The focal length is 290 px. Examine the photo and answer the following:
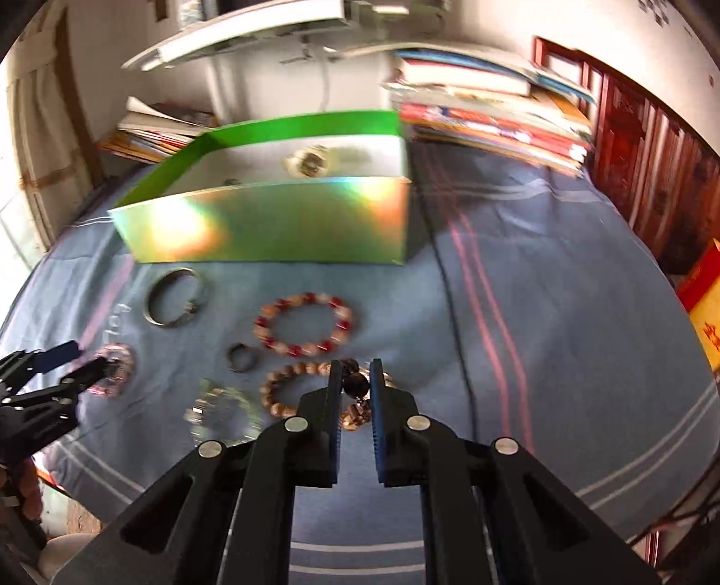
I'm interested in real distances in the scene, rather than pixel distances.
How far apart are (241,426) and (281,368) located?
0.146 ft

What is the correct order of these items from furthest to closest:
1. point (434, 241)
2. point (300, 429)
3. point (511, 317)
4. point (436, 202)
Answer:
point (436, 202)
point (434, 241)
point (511, 317)
point (300, 429)

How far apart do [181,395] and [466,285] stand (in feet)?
0.71

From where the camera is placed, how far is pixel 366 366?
6.58 inches

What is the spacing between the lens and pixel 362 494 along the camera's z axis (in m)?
0.12

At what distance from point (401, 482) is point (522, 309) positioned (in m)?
0.17

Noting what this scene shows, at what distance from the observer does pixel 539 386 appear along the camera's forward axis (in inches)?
5.77

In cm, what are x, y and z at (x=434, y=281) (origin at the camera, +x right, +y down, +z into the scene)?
(5.6, -0.8, 20.9)

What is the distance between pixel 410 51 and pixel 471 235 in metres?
0.26

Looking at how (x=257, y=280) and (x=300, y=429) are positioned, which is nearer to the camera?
(x=300, y=429)

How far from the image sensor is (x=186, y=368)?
6.59 inches

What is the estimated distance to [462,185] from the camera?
0.968ft

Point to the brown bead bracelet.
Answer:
[284, 376]

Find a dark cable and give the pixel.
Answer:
[453, 319]

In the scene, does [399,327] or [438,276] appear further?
[438,276]

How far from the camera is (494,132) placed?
346mm

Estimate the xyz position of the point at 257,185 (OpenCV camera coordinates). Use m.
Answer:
(-0.068, -0.072, 0.174)

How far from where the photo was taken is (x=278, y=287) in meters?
0.21

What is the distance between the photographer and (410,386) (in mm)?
157
